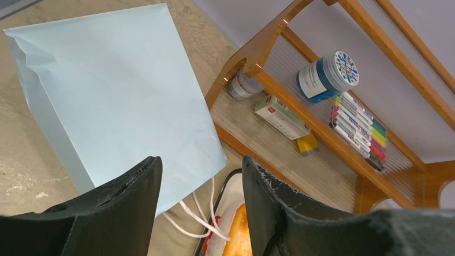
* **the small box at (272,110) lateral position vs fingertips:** 126 millimeters right
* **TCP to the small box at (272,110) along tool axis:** 268 millimeters
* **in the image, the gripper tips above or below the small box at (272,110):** below
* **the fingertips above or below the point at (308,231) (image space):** above
